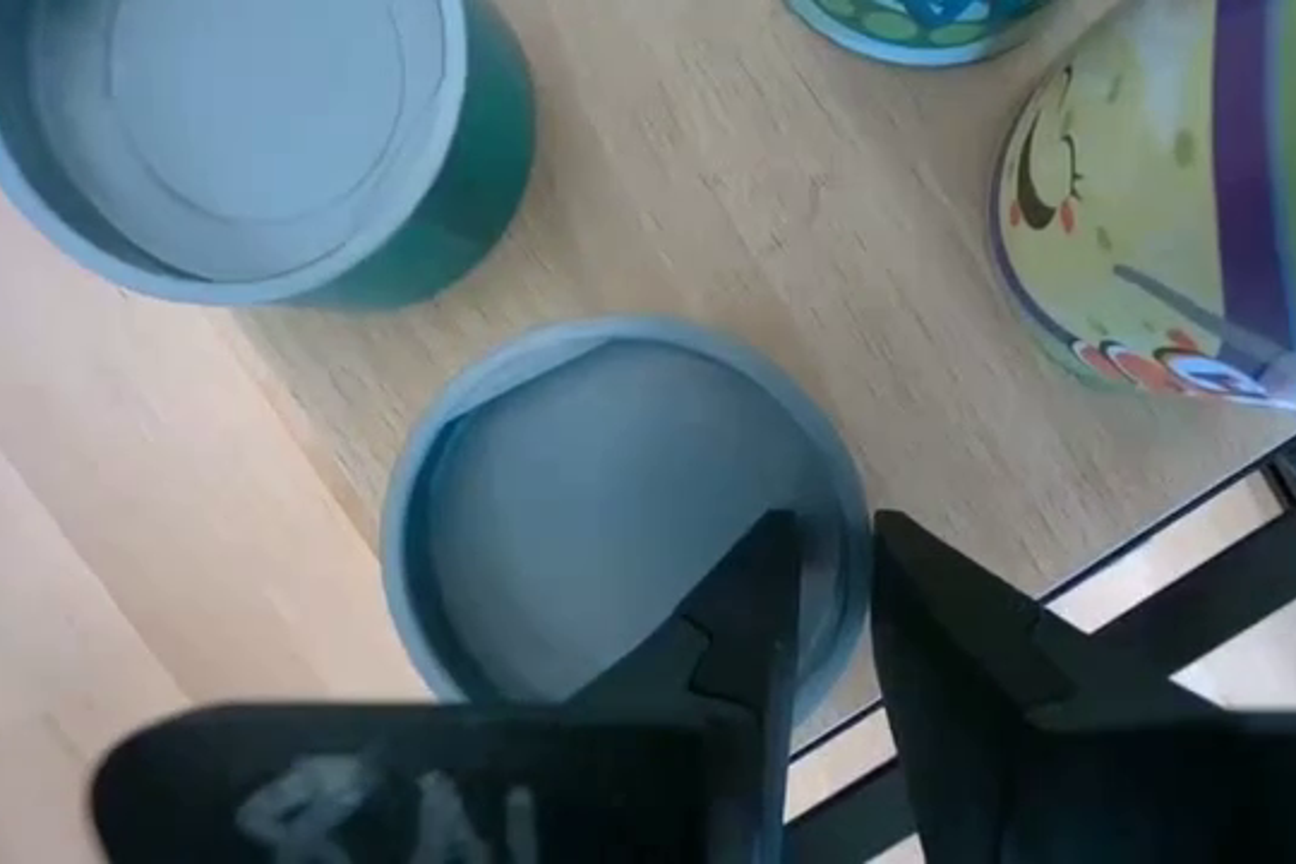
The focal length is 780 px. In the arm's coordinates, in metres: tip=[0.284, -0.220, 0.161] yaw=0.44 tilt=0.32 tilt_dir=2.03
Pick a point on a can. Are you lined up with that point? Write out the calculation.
Can: at (1256, 183)
Going straight down, the gripper lands at: (822, 557)
Error right in the picture ≈ 0.031 m
Error up in the picture ≈ 0.041 m
Picture right, in the arm's axes = (cos(yaw), sin(yaw)) = (cos(0.44), sin(0.44)) = (0.905, 0.426)
Picture up, in the arm's axes = (-sin(yaw), cos(yaw)) = (-0.426, 0.905)
Move = error right * picture right + error up * picture up = 0.031 * (0.905, 0.426) + 0.041 * (-0.426, 0.905) = (0.011, 0.050) m
Goal = tip + move = (0.284, -0.220) + (0.011, 0.050) = (0.295, -0.170) m
Distance to move = sqrt(0.011^2 + 0.050^2) = 0.051 m
Lined up (within 0.02 m)? 0.051 >= 0.02, so no
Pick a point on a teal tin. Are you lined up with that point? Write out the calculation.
Teal tin: at (262, 152)
Going straight down, the gripper lands at: (822, 557)
Error right in the picture ≈ -0.075 m
Error up in the picture ≈ 0.056 m
Picture right, in the arm's axes = (cos(yaw), sin(yaw)) = (cos(0.44), sin(0.44)) = (0.905, 0.426)
Picture up, in the arm's axes = (-sin(yaw), cos(yaw)) = (-0.426, 0.905)
Move = error right * picture right + error up * picture up = -0.075 * (0.905, 0.426) + 0.056 * (-0.426, 0.905) = (-0.092, 0.019) m
Goal = tip + move = (0.284, -0.220) + (-0.092, 0.019) = (0.192, -0.201) m
Distance to move = sqrt((-0.092)^2 + 0.019^2) = 0.094 m
Lined up (within 0.02 m)? 0.094 >= 0.02, so no
